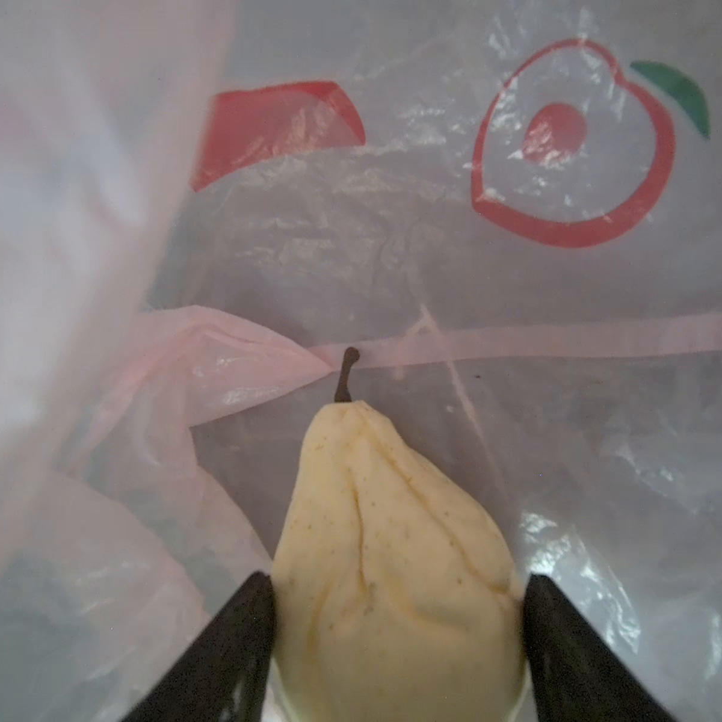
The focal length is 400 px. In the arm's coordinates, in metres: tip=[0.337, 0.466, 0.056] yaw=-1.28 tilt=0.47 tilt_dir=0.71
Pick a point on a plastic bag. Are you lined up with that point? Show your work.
Plastic bag: at (694, 450)
Where the gripper would land: (409, 592)
Offset right in the picture ≈ 0.077 m
Offset up in the picture ≈ 0.026 m
Picture right, in the arm's axes = (cos(yaw), sin(yaw)) = (cos(-1.28), sin(-1.28)) = (0.287, -0.958)
Picture up, in the arm's axes = (-sin(yaw), cos(yaw)) = (0.958, 0.287)
Move = offset right * picture right + offset up * picture up = 0.077 * (0.287, -0.958) + 0.026 * (0.958, 0.287) = (0.047, -0.066) m
Target = tip + move = (0.337, 0.466) + (0.047, -0.066) = (0.384, 0.400) m
Length of the move = sqrt(0.047^2 + (-0.066)^2) = 0.081 m
Lined up (within 0.02 m)? 0.081 >= 0.02, so no
